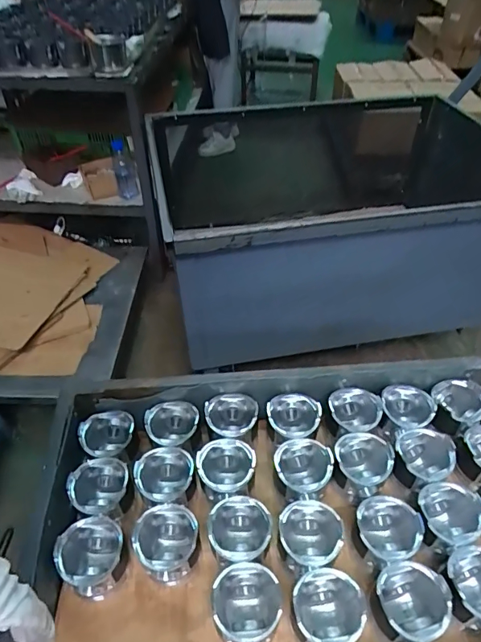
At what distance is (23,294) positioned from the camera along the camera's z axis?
59.26 inches

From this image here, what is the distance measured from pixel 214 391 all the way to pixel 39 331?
3.022ft

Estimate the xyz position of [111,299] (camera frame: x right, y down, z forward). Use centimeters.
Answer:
(-44.2, -7.3, 154.8)

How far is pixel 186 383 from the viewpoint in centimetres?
73.5

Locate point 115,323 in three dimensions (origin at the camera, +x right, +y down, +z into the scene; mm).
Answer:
(-424, 10, 1536)

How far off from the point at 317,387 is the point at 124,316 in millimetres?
955

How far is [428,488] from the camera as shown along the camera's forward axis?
0.636 meters

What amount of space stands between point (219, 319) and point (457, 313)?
0.801 meters

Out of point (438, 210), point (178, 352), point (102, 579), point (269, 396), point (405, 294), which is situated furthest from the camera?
point (178, 352)

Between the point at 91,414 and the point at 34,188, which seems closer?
the point at 91,414

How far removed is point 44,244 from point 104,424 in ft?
3.952

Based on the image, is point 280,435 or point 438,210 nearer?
point 280,435

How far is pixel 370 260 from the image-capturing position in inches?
46.71

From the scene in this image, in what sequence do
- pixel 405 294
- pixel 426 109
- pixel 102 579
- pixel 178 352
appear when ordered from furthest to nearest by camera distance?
pixel 426 109 → pixel 178 352 → pixel 405 294 → pixel 102 579

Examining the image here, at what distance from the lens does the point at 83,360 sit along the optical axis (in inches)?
56.10

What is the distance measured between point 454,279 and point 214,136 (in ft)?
5.263

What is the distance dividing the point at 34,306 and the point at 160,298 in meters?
0.456

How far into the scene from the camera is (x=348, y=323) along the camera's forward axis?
4.566ft

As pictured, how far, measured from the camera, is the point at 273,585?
584 mm

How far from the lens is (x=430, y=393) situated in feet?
2.475

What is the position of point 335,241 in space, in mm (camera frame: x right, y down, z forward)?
(235, -195, 1116)

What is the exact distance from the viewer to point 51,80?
1155 mm

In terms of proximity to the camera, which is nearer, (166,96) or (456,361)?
(456,361)
